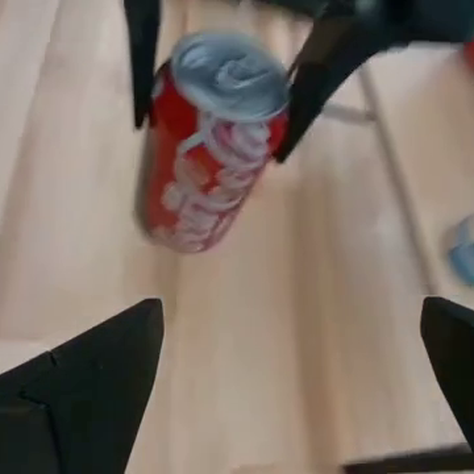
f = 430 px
In the photo, the red can at (221, 94) is found to the left of the gripper.
Looking down the gripper's axis, the fingertips are behind the red can at (221, 94) by 92 millimeters.
